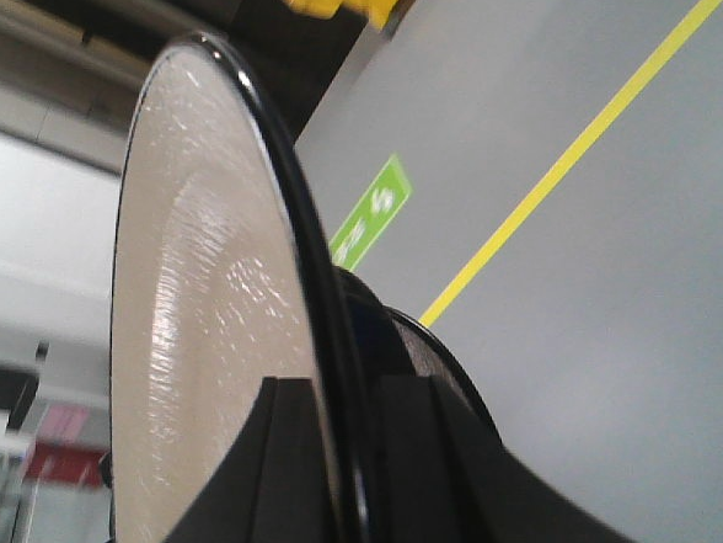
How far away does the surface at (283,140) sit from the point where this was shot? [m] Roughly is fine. 0.11
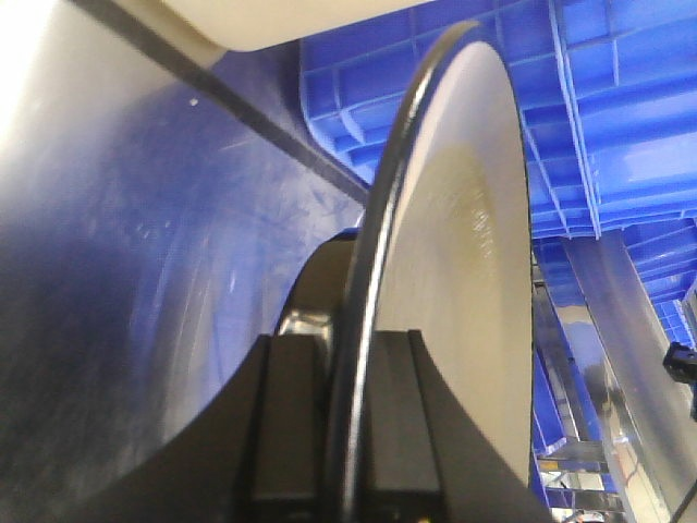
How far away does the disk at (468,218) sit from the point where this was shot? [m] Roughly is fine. 0.21
